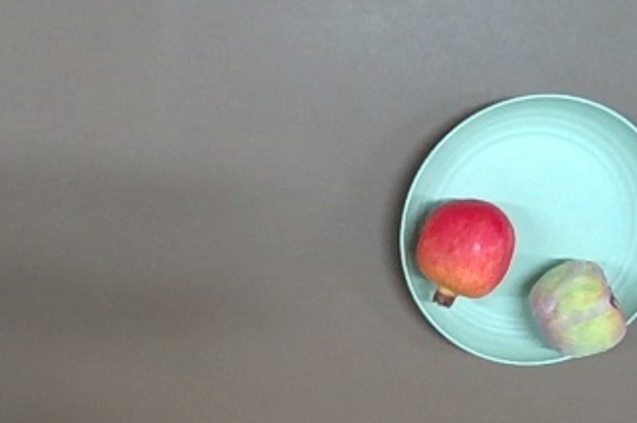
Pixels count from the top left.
Could you tell me the width of the fruit located at x=465, y=244?
A. 35 millimeters
B. 141 millimeters
C. 70 millimeters
D. 281 millimeters
C
How far back from the lens is the plate located at x=576, y=174?
A. 327 millimeters
B. 171 millimeters
C. 624 millimeters
C
